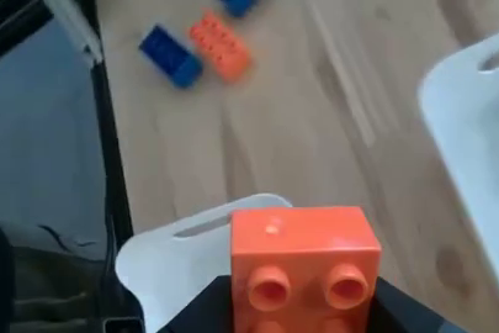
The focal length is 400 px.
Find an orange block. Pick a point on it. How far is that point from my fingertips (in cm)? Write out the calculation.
Where the fingertips would meet: at (290, 291), depth ≈ 10.9 cm
Orange block: at (219, 45), depth ≈ 36.1 cm
Forward = object depth - fingertip depth = 36.1 - 10.9 = 25.2 cm
Right of the fingertips ≈ -3.9 cm
Down from the fingertips ≈ -18.0 cm
Total distance = √(forward² + right² + down²) = √(25.2² + (-3.9)² + (-18.0)²) = 31.2 cm
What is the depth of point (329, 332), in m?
0.091
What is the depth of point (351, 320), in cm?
9.0
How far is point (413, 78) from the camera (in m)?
0.301
